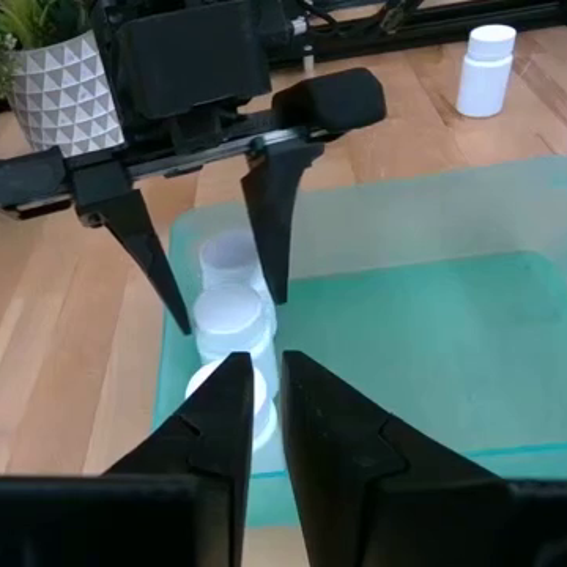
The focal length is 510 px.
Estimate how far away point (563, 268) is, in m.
0.328
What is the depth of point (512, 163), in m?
0.310
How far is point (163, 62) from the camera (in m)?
0.177
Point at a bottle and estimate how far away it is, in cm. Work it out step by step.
Position in the image: (487, 62)
Edge pixels: (461, 67), (510, 75)
Size in pixels = sqrt((510 - 461)^2 + (75 - 67)^2) = 50 px
Physical size: about 4.2 cm
Distance from the camera = focal length * physical size / size in pixels = 510 * 4.2 / 50 = 42.8 cm
